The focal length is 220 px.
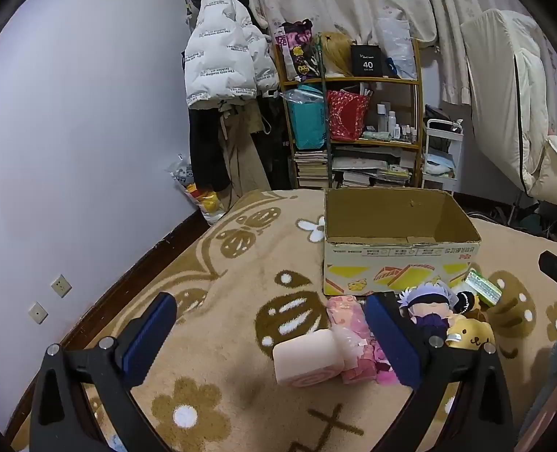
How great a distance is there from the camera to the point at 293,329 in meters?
0.296

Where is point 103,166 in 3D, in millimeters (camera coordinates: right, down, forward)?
(-829, -289, 799)

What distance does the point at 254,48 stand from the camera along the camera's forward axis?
75.9 centimetres

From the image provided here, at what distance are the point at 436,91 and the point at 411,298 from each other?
1261 millimetres

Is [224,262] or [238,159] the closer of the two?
[224,262]

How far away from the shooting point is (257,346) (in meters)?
0.280

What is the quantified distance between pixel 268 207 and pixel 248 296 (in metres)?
0.304

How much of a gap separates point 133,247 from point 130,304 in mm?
793

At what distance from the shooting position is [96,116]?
0.693m

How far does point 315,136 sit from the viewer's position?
3.397 ft

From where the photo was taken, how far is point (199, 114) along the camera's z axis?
37.11 inches

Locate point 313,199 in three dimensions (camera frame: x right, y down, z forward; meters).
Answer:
(0.094, -0.072, 0.595)

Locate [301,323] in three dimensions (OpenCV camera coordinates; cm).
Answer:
(3.4, 14.2, 30.4)

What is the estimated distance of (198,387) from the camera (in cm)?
22.9

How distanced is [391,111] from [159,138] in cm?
124.8

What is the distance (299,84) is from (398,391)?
1172mm

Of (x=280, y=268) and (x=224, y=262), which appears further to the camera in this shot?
(x=224, y=262)

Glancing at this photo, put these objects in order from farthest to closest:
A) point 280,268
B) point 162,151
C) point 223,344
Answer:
point 162,151
point 280,268
point 223,344

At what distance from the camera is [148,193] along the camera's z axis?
104.9 cm

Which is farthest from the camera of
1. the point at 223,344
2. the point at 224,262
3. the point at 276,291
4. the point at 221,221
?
the point at 221,221

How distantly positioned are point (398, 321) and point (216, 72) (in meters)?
0.948

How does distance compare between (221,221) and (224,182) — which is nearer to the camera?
(221,221)

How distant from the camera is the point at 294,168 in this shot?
120.8 centimetres
